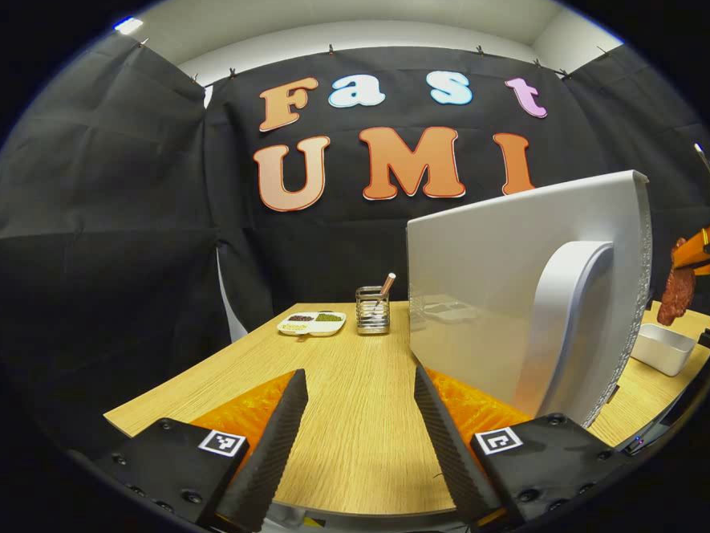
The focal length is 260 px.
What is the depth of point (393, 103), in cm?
81.7
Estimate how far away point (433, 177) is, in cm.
82.8
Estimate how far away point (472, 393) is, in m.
0.107
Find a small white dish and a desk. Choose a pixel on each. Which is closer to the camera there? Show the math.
Small white dish: pixel (312, 323), depth ≈ 64.6 cm
Desk: pixel (355, 372), depth ≈ 39.6 cm
Comparison: 39.6 < 64.6
Answer: desk
